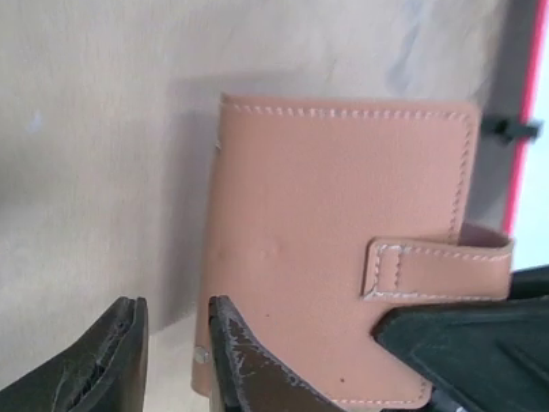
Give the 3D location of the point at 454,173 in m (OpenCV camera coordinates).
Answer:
(0.052, -0.010, 0.179)

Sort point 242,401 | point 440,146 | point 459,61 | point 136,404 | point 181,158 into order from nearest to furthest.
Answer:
point 242,401 → point 136,404 → point 440,146 → point 181,158 → point 459,61

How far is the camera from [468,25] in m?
0.407

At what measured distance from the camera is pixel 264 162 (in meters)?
0.176

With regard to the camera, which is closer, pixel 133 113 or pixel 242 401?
pixel 242 401

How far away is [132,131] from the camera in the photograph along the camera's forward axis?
0.191m

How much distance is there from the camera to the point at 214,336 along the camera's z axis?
11.2 cm

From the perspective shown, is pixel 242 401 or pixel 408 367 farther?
pixel 408 367

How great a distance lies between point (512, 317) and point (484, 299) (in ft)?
0.035

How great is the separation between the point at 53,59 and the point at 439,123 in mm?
113

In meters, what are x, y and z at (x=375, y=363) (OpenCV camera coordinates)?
(0.032, 0.052, 0.196)

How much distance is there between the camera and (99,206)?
0.186 metres

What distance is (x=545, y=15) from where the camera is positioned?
438mm

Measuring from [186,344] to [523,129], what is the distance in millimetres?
310

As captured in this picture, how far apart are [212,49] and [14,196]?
0.301 feet

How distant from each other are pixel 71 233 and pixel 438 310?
11.7cm

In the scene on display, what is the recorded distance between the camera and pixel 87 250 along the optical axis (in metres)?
0.186

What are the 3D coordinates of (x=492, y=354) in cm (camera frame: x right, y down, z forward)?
(6.7, 4.6, 18.8)

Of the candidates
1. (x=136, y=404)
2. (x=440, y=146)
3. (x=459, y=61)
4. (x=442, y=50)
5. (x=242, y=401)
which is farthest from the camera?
(x=459, y=61)

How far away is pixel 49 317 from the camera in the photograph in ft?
0.589

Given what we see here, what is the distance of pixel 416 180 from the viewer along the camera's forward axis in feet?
0.586

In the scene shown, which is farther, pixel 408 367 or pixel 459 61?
pixel 459 61

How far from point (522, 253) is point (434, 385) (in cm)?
29.7
